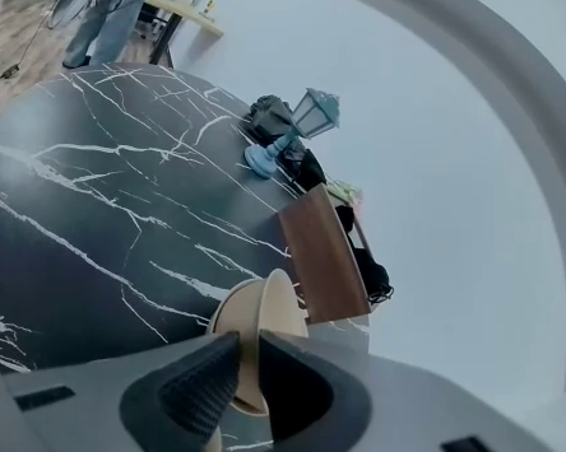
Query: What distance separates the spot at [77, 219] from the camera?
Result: about 10.5 cm
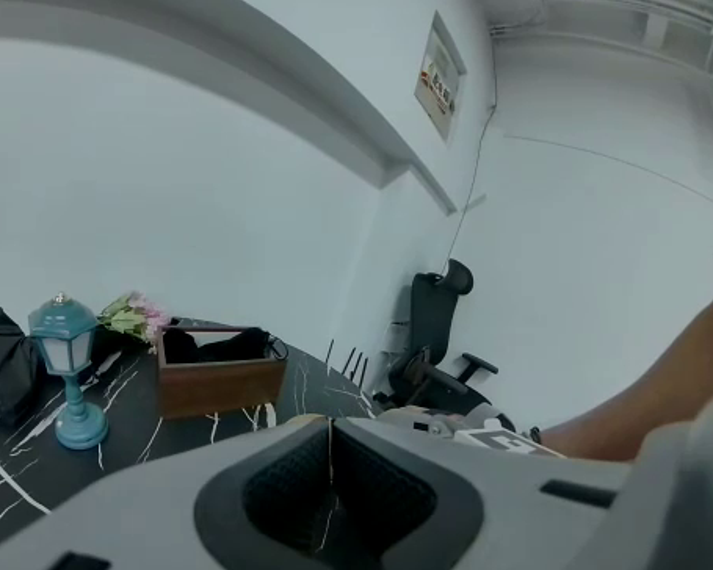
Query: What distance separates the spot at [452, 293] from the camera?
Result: about 142.3 cm
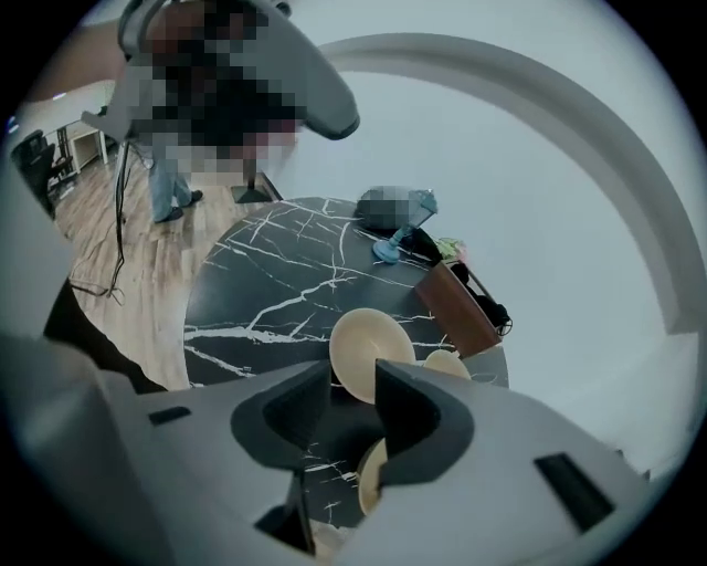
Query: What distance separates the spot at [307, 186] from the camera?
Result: about 122.5 cm
